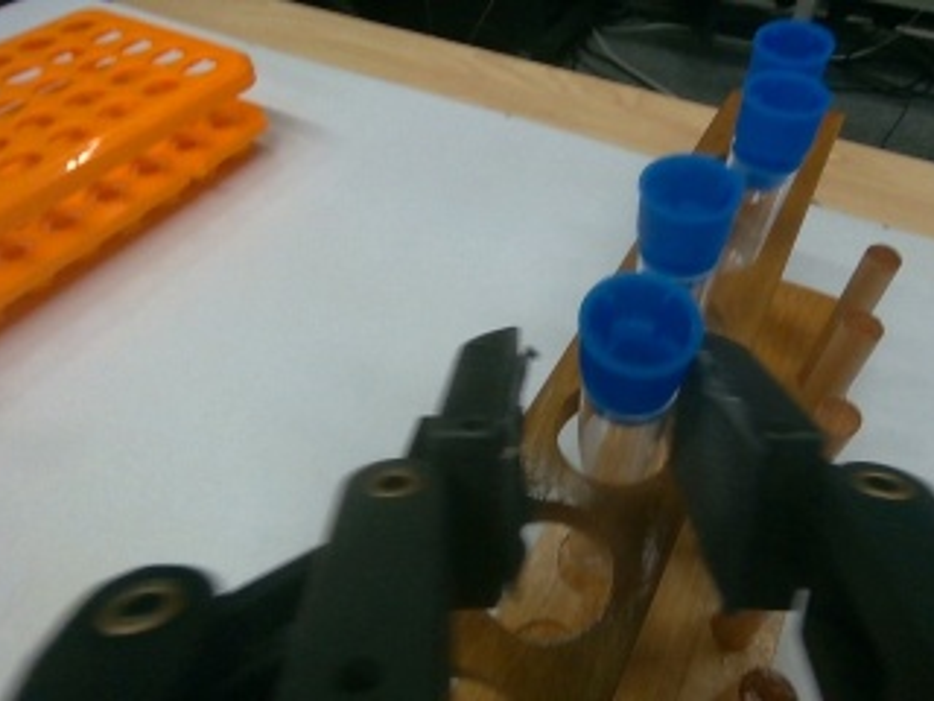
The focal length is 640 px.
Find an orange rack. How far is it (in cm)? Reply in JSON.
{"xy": [89, 115], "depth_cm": 26.8}
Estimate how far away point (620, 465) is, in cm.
9.0
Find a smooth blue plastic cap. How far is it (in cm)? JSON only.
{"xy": [690, 182], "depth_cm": 9.0}
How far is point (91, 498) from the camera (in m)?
0.21
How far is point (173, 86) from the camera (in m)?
0.29
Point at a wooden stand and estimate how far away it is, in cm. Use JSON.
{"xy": [608, 629], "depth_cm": 9.3}
